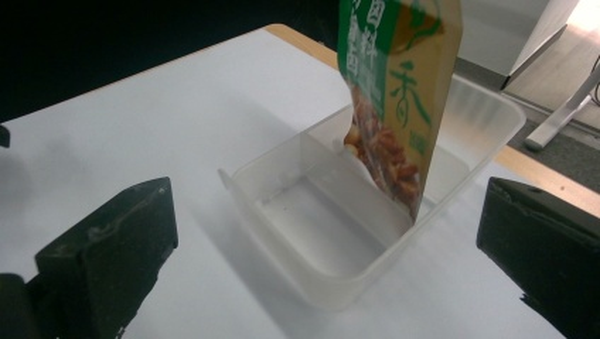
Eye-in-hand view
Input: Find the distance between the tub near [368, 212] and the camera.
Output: 27.3 cm.
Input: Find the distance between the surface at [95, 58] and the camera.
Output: 98.0 cm.
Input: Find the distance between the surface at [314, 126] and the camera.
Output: 30.6 cm.
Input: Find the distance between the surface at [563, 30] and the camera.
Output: 184.3 cm.
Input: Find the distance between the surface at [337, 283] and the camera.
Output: 17.8 cm.
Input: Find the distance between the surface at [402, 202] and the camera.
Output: 23.9 cm.
